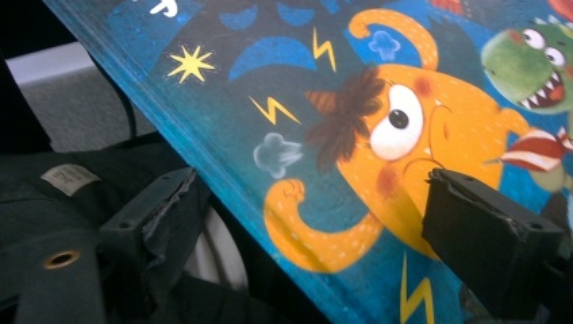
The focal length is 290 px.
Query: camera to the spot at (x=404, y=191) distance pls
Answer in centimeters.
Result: 11.0 centimeters.
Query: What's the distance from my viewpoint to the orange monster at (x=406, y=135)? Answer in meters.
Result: 0.121 meters.
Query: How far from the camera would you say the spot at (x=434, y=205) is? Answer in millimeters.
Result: 88 millimeters.
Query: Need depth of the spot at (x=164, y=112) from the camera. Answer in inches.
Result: 4.1 inches.
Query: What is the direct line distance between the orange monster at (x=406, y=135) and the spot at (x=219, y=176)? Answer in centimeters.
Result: 7.7 centimeters.
